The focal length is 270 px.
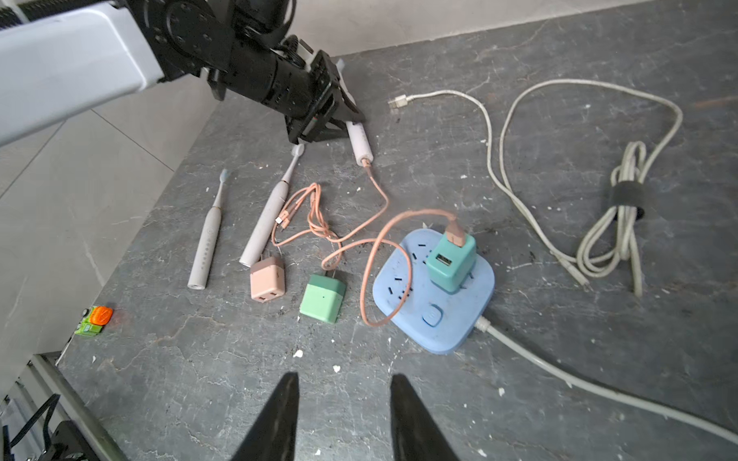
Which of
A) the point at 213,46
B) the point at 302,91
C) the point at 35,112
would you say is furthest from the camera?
the point at 302,91

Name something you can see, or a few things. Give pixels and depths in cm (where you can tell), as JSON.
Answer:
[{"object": "pink cable", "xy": [387, 202]}, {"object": "white cable", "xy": [490, 154]}, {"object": "white toothbrush", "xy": [359, 141], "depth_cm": 39.8}, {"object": "pink plug", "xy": [268, 278], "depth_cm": 33.8}, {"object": "teal plug", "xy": [450, 259], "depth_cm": 22.7}, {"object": "worktop", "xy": [498, 407], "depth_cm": 23.9}]

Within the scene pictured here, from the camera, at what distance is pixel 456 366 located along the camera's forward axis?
0.853 ft

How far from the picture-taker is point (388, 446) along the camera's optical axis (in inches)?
9.78

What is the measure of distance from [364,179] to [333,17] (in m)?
0.332

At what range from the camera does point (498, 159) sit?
0.340 m

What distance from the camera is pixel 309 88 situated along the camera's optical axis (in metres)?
0.325

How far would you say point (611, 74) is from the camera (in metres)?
0.342

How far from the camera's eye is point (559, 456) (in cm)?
21.7

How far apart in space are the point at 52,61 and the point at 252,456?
0.831 ft

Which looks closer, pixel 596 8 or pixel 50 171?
pixel 596 8

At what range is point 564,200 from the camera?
0.296 metres

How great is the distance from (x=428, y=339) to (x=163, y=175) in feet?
2.361

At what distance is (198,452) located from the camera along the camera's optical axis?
299 millimetres

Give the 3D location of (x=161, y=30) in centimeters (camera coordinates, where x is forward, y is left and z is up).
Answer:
(19.6, 15.9, 14.3)

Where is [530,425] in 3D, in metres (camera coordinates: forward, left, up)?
(0.229, -0.128, -0.145)

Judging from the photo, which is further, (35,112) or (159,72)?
(159,72)

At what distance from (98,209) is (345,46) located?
60.8 cm
